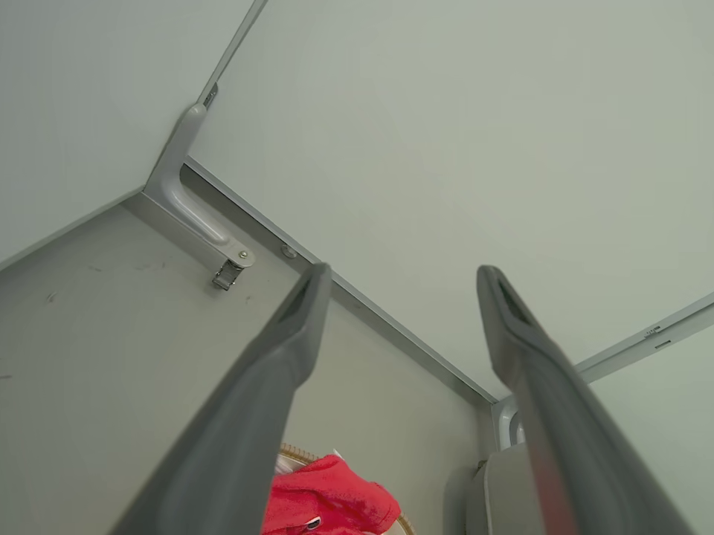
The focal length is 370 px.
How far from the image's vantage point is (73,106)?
32.2cm

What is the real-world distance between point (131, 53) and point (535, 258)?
0.676 m

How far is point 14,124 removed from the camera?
28.2cm

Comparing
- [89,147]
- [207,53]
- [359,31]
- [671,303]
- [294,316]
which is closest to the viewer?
[294,316]

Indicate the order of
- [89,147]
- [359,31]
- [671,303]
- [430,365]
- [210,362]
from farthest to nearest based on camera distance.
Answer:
1. [430,365]
2. [671,303]
3. [210,362]
4. [359,31]
5. [89,147]

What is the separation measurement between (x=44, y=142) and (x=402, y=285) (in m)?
0.599

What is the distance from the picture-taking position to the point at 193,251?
26.81 inches

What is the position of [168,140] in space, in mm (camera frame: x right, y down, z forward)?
(-270, -183, 536)

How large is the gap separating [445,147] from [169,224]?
0.509 m

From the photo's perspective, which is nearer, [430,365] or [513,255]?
[513,255]

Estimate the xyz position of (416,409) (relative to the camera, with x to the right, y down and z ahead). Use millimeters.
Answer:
(136, 322, 821)

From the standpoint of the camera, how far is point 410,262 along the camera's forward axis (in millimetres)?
736

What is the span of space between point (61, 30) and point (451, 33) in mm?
459

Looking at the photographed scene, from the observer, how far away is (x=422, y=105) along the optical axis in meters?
0.566

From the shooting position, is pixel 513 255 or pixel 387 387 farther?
pixel 387 387

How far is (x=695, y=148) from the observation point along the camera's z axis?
50.8cm

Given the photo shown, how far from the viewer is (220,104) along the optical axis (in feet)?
2.072

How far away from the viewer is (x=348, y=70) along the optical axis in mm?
559

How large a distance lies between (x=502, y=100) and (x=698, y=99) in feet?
0.963

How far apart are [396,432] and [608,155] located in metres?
0.649

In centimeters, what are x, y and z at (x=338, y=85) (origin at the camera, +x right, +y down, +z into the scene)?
(-2.9, -29.3, 57.5)

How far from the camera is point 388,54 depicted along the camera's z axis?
1.755 ft
